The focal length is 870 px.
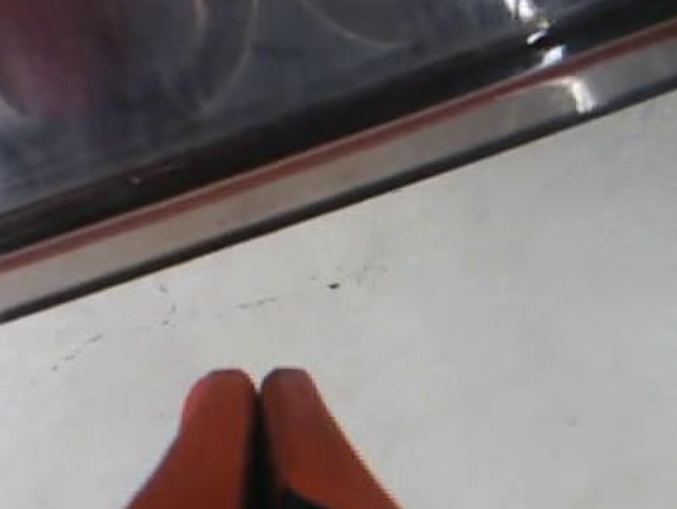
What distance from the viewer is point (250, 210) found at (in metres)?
0.194

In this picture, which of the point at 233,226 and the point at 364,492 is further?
the point at 233,226

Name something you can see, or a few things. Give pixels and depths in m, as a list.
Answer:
- bench (569, 355): 0.204 m

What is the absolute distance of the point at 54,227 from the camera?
0.629 feet

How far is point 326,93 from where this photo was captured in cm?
19.0

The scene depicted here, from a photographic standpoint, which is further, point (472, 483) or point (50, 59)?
point (472, 483)

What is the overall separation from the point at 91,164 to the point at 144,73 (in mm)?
24

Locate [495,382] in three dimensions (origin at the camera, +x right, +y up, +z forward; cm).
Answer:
(3.5, -2.9, 20.5)

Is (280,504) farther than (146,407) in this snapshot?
No

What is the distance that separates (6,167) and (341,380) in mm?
90

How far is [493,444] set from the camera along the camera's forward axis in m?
0.207

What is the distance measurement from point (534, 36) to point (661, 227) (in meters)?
0.050

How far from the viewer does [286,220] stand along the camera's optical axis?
195mm

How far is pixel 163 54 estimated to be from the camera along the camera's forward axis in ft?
0.609

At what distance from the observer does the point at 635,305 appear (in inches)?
7.97

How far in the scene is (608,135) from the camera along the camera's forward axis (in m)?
0.195

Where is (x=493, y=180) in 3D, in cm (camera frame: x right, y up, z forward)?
(3.4, 1.6, 19.6)

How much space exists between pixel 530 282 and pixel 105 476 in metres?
0.107
